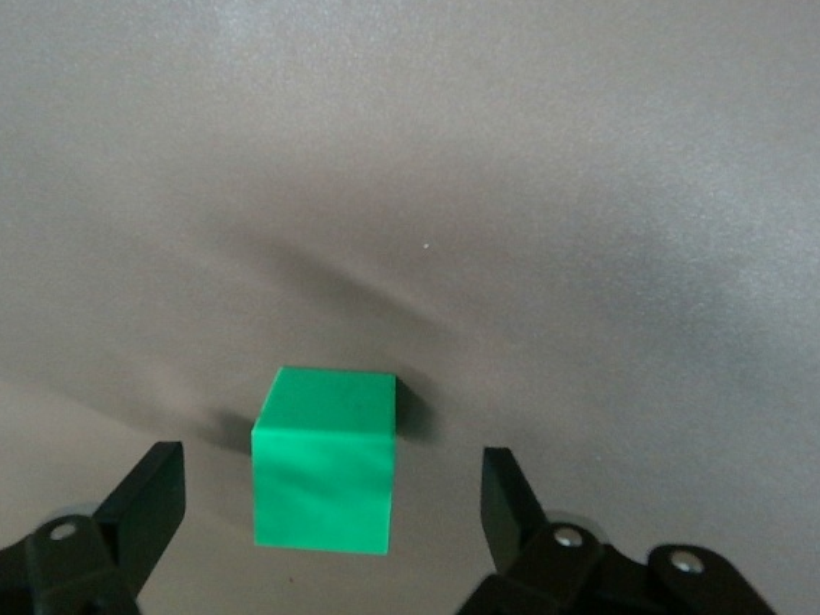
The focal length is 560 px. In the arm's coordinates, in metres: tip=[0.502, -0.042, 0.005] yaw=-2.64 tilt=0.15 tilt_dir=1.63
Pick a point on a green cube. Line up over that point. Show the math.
Green cube: pixel (325, 477)
Where the gripper would land: (333, 486)
Gap right in the image ~ 0.003 m
Gap up in the image ~ 0.021 m
Image right, in the arm's axes = (cos(yaw), sin(yaw)) = (cos(-2.64), sin(-2.64)) = (-0.877, -0.481)
Image up, in the arm's axes = (-sin(yaw), cos(yaw)) = (0.481, -0.877)
Move = gap right * image right + gap up * image up = 0.003 * (-0.877, -0.481) + 0.021 * (0.481, -0.877) = (0.007, -0.020) m
New position = tip + move = (0.502, -0.042) + (0.007, -0.020) = (0.509, -0.062) m
Distance to move = sqrt(0.007**2 + (-0.020)**2) = 0.021 m
Lined up already (within 0.02 m)? 0.021 >= 0.02, so no
